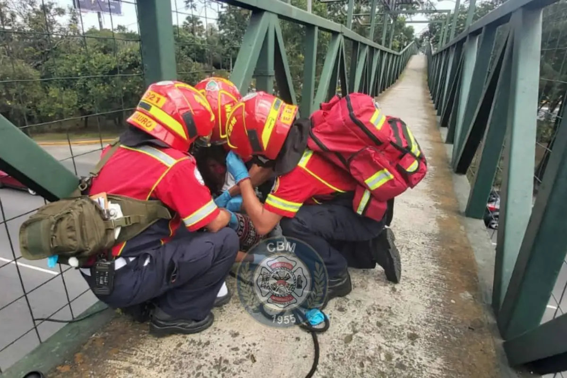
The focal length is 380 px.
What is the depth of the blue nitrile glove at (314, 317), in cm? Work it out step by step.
Opposite edges: (311, 309), (318, 325)
Real span ~ 10.2 cm
Span in pixels = sqrt((318 - 311)**2 + (325 - 309)**2) = 17 px
Distance = focal length * real span / span in pixels = 380 * 10.2 / 17 = 228.0 cm
